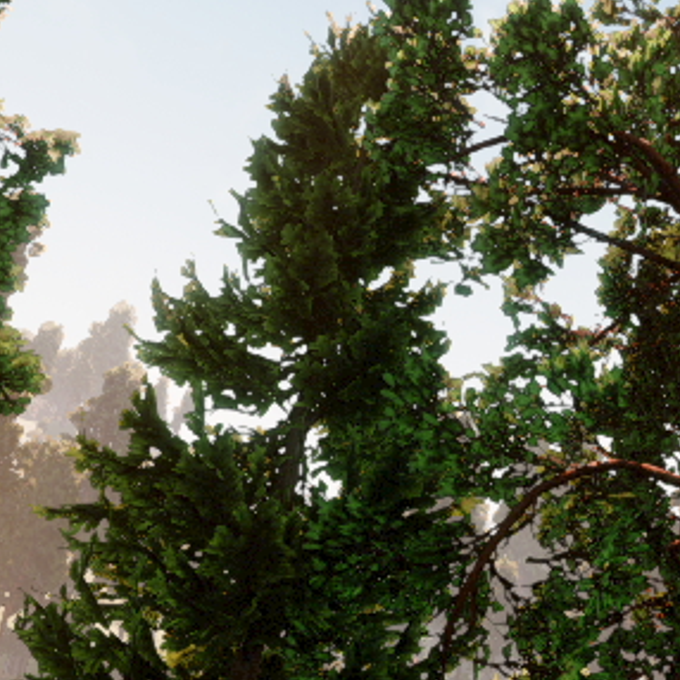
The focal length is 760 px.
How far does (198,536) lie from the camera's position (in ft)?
47.9

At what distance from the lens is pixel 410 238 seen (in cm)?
1859

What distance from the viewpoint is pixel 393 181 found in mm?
18010

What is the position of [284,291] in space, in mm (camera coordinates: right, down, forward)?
(-1074, -1012, 16864)

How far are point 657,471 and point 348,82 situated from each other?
14.7 metres

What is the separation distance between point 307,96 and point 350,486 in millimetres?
9685

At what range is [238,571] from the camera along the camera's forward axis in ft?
45.8

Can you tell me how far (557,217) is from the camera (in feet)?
56.1

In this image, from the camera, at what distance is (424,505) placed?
16546 millimetres

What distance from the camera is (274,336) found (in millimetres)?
18721

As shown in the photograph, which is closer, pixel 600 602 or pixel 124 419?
pixel 600 602

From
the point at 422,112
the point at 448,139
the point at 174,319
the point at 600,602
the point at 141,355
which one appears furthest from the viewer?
the point at 141,355

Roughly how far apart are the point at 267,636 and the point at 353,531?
165 inches

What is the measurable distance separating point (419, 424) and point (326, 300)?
417cm

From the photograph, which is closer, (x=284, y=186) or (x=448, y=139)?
(x=448, y=139)

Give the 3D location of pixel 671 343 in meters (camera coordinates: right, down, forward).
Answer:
(10.00, 0.11, 21.57)

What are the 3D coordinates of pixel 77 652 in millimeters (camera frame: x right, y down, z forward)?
(-4480, 5528, 14089)

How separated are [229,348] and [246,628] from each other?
6.17 metres

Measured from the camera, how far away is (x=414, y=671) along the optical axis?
16.0m

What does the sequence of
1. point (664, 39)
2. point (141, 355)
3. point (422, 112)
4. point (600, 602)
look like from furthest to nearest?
point (141, 355) > point (422, 112) > point (664, 39) > point (600, 602)

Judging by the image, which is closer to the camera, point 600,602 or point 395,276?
point 600,602

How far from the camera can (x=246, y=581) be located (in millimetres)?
14177

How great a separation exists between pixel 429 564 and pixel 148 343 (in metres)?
7.90
